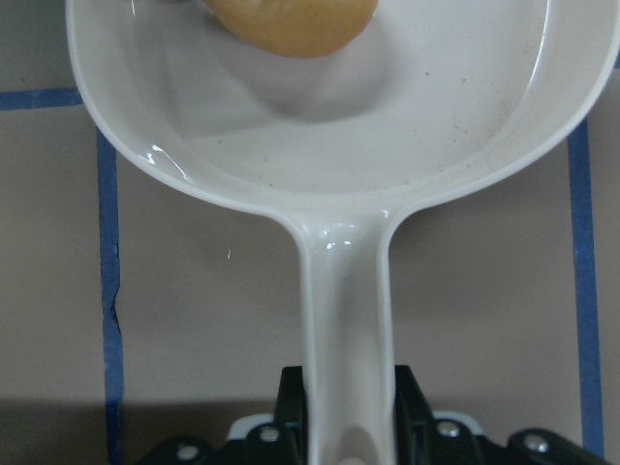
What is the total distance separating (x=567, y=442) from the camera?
0.11 m

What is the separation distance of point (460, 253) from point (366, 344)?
0.10 metres

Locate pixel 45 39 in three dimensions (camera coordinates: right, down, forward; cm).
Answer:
(-14.3, -10.4, 24.1)

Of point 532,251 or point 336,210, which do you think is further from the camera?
point 532,251

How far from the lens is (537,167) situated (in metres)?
0.22

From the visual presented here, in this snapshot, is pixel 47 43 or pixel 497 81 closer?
pixel 497 81

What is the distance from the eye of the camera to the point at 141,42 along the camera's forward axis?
222 mm

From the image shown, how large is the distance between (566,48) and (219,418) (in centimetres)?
23.9

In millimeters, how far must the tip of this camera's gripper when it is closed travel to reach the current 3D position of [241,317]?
86

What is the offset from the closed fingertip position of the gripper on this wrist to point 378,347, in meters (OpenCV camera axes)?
(0.010, -0.020, -0.013)

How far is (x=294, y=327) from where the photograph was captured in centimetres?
22.8

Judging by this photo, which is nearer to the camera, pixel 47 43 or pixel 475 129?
pixel 475 129

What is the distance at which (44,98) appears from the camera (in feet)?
0.79

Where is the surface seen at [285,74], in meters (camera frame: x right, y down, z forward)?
(-0.013, -0.079, 0.224)

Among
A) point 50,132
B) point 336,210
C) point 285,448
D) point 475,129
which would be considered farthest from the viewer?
point 50,132

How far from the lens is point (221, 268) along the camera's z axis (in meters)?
0.23

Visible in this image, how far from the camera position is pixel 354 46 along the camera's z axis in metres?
0.22

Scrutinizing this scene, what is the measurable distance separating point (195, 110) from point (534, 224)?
17.8cm

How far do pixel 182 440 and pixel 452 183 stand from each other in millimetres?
136

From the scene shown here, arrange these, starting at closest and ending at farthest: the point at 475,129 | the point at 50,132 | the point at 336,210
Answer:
the point at 336,210 < the point at 475,129 < the point at 50,132

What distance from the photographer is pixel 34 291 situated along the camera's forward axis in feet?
0.78

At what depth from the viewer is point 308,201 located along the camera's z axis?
206 mm

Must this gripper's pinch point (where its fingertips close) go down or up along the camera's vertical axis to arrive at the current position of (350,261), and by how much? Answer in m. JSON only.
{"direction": "up", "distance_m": 0.048}

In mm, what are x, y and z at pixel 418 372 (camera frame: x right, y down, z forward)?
(53, 70, 224)

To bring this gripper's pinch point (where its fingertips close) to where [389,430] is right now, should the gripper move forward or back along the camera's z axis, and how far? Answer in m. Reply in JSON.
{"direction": "back", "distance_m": 0.021}

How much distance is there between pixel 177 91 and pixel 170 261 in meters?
0.09

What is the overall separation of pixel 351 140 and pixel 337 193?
27 millimetres
